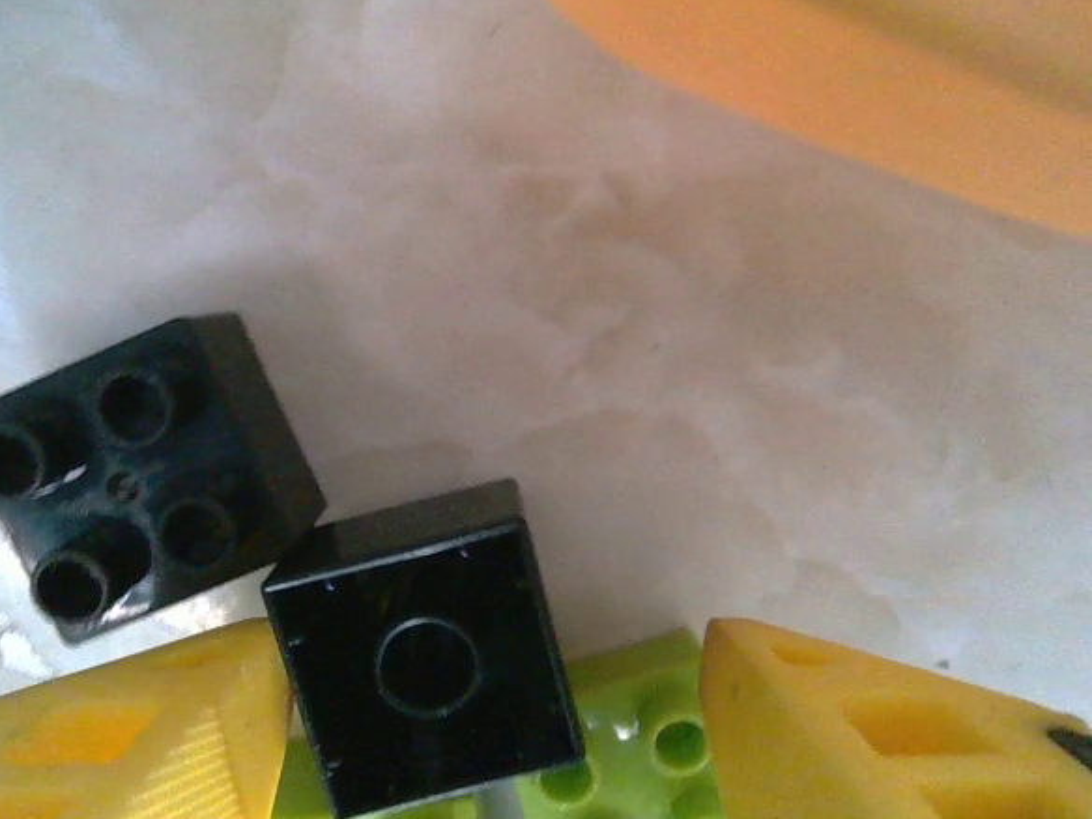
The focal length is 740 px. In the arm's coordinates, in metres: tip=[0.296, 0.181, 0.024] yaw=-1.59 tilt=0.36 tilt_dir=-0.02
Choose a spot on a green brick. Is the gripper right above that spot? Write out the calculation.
Green brick: pixel (646, 771)
Going straight down, the gripper lands at: (498, 656)
Error right in the picture: about 0.020 m
Error up in the picture: about -0.021 m
Picture right, in the arm's axes = (cos(yaw), sin(yaw)) = (cos(-1.59), sin(-1.59)) = (-0.019, -1.000)
Picture up, in the arm's axes = (-sin(yaw), cos(yaw)) = (1.000, -0.019)
Move = error right * picture right + error up * picture up = 0.020 * (-0.019, -1.000) + (-0.021) * (1.000, -0.019) = (-0.021, -0.020) m
Target = tip + move = (0.296, 0.181) + (-0.021, -0.020) = (0.275, 0.161) m
Distance to move = sqrt((-0.021)^2 + (-0.020)^2) = 0.029 m
Lined up (within 0.02 m)? 0.029 >= 0.02, so no
